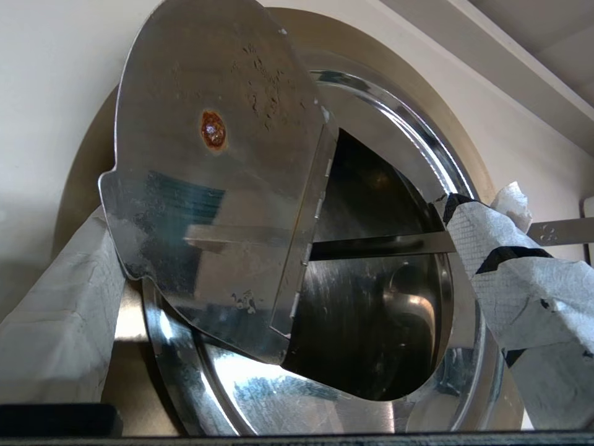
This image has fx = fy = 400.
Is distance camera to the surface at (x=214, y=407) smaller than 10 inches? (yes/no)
yes

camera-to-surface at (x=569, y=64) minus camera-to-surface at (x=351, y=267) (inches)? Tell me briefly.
About 5.5 inches further away.

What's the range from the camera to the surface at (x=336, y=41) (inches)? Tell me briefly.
It's about 9.0 inches away.

